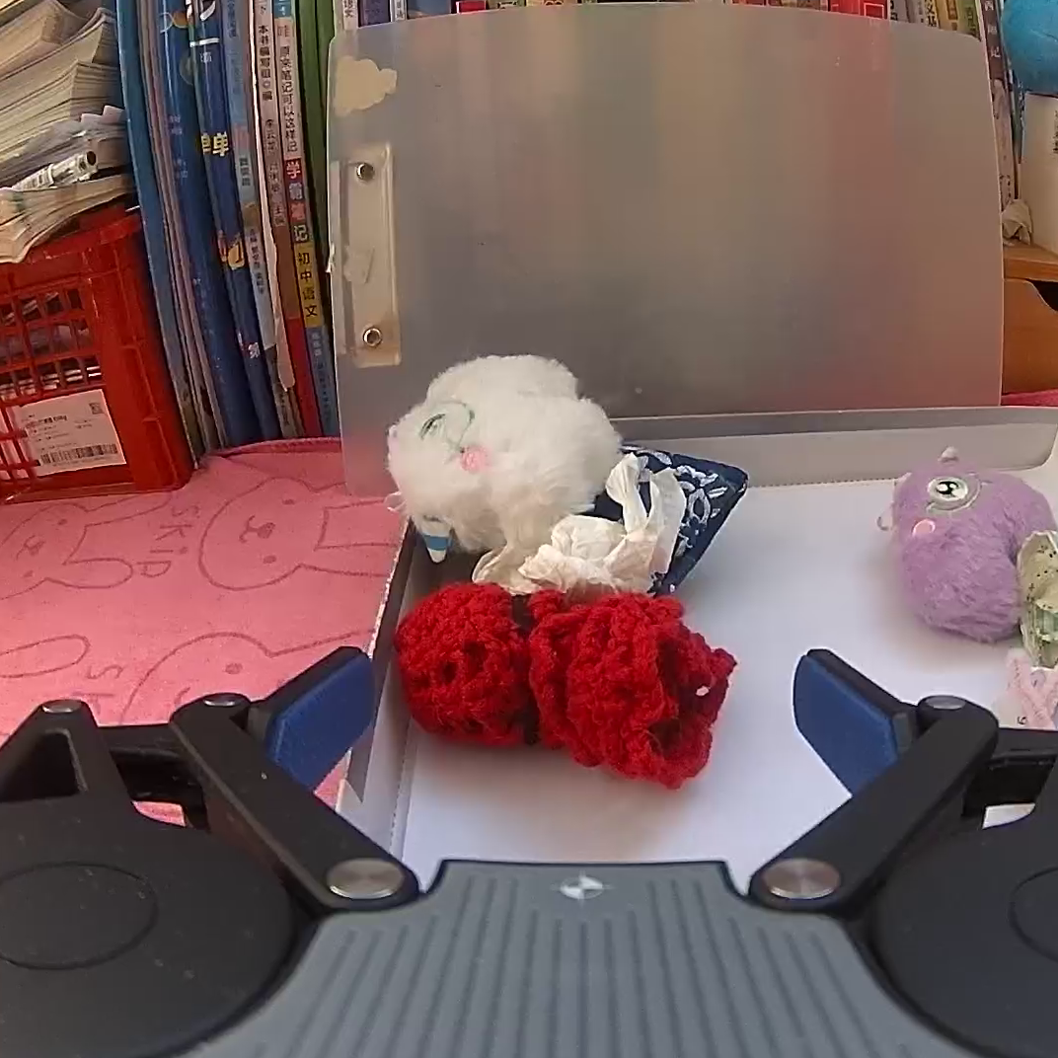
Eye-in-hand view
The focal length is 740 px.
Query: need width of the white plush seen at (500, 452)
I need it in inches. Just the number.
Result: 2.7
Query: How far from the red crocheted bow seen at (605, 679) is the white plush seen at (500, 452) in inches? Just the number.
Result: 3.4
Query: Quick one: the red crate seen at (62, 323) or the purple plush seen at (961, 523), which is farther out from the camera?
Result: red crate
